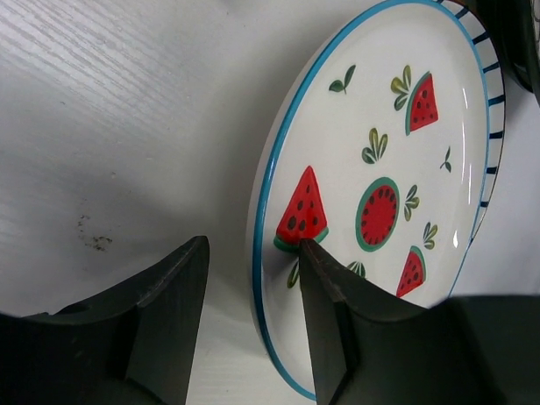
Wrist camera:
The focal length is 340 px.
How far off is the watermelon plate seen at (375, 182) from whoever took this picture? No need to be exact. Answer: Around 190 millimetres.
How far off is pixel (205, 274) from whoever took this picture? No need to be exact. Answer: Around 145 millimetres.
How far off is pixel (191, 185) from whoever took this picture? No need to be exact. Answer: Around 145 millimetres.
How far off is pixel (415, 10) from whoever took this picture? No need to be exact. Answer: Around 162 millimetres.
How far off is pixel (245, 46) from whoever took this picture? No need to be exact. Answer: Around 143 millimetres.
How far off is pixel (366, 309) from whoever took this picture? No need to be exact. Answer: Around 71 millimetres.
